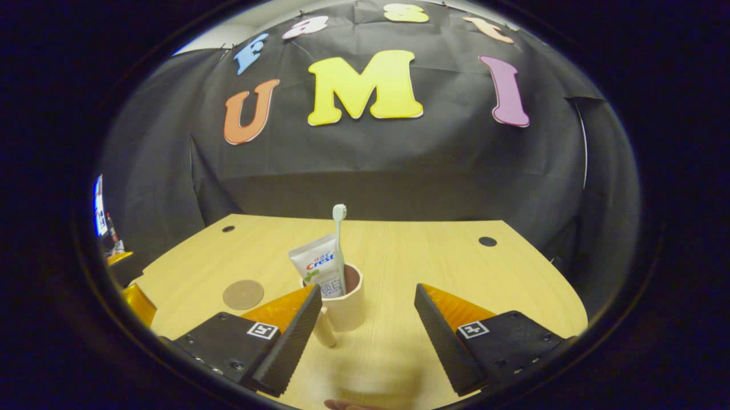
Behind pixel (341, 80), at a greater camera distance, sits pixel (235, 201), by 221 millimeters.
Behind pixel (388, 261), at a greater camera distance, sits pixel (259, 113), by 131 millimeters.
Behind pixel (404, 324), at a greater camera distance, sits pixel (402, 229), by 311 millimeters.
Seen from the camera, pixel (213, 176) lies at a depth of 625 millimeters.
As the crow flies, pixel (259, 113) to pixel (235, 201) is 448 millimeters.
